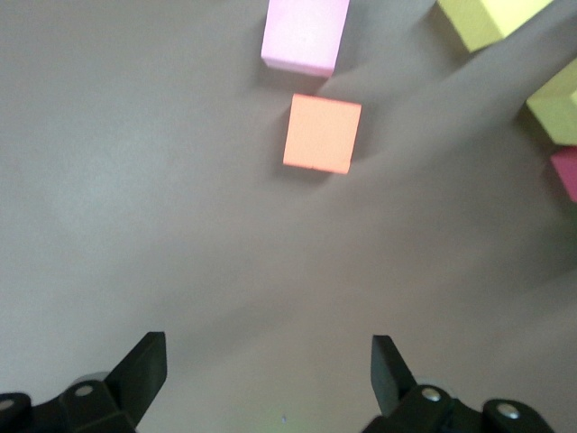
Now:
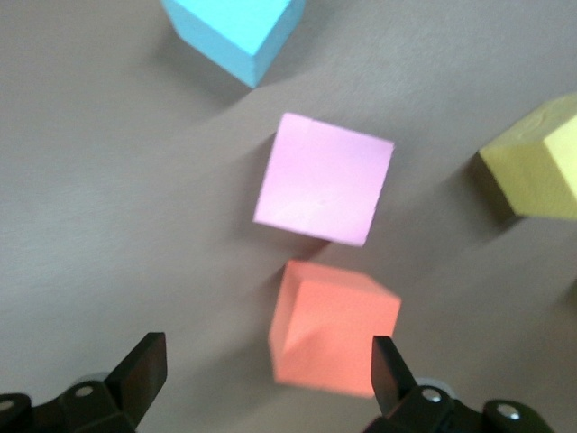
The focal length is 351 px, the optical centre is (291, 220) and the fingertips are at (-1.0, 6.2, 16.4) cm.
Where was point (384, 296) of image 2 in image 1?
[349, 106]
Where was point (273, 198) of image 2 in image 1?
[272, 39]
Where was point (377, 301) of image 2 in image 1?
[344, 109]
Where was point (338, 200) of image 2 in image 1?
[313, 36]
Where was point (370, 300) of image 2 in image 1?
[340, 108]
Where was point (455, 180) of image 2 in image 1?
[419, 28]
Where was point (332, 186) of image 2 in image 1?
[309, 26]
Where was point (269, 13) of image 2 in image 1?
out of view
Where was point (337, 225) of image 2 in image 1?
[314, 54]
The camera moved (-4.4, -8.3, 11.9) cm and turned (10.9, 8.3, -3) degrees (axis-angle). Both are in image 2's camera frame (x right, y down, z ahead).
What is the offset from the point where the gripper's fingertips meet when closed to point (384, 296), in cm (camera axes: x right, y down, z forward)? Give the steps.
Same point in image 1: (349, 106)
Lens distortion: small
Without the rotation = (349, 106) rotated by (-10.9, -8.3, 3) degrees = (300, 179)
Disparity in y = 179 - 296 = -117 px
Pixels from centre = 179 - 220 = -41 px
Depth = (focal length × move down - pixels from centre × move ahead) / disparity = (351 × (-8.3) - (-41) × 11.9) / (-117) = (-2913.3 - (-487.9)) / (-117) = -2425.4 / (-117) = 20.7 cm
Right of the camera = (x - centre x) × depth / focal length = (384 - 291) × 20.7 / 351 = 5.5 cm
Down from the camera = (y - centre y) × depth / focal length = (296 - 220) × 20.7 / 351 = 4.5 cm
From the fingertips = (right, down, depth) - fingertips = (5.5, 4.5, 20.7) - (-1.0, 6.2, 16.4) = (6.5, -1.7, 4.3) cm
Between the fingers? no
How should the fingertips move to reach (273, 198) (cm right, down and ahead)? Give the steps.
Same point in image 1: (272, 39)
Lens distortion: small
Without the rotation = (272, 39) rotated by (-10.9, -8.3, 3) degrees = (231, 113)
Disparity in y = 113 - 198 = -85 px
Pixels from centre = 113 - 220 = -107 px
Depth = (focal length × move down - pixels from centre × move ahead) / disparity = (351 × (-8.3) - (-107) × 11.9) / (-85) = (-2913.3 - (-1273.3)) / (-85) = -1640 / (-85) = 19.3 cm
Right of the camera = (x - centre x) × depth / focal length = (273 - 291) × 19.3 / 351 = -1.0 cm
Down from the camera = (y - centre y) × depth / focal length = (198 - 220) × 19.3 / 351 = -1.2 cm
From the fingertips = (right, down, depth) - fingertips = (-1.0, -1.2, 19.3) - (-1.0, 6.2, 16.4) = (0.0, -7.4, 2.9) cm
Between the fingers? no
